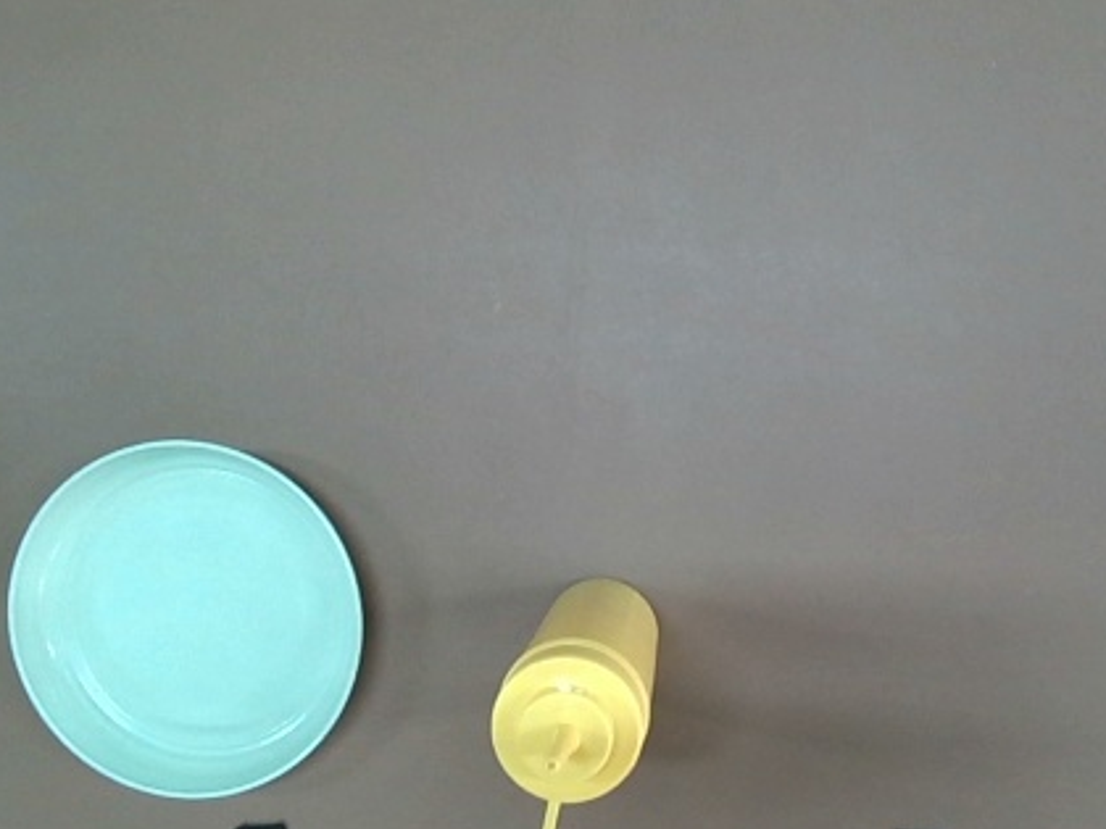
[request] How much is the width of the mint-green plate located at <183, 606>?
[reply] My estimate is 197 mm.
[request] Tell me which of the mint-green plate located at <183, 606> and the yellow squeeze bottle located at <570, 717> is more distant from the lens.
[reply] The mint-green plate, I'd say.
